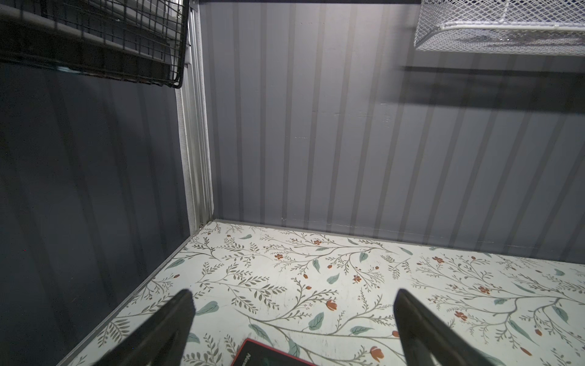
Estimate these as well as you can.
Point 405,262 and point 440,212: how much farther off is the second one, in inches?
=> 2.7 inches
Estimate depth: point 468,116. Give it in inches.
=> 15.6 inches
At what distance from the camera does point 411,181 appear, in inches?
=> 17.7 inches
What depth would a depth sensor at the camera report for point 244,46, in inches?
=> 16.4 inches
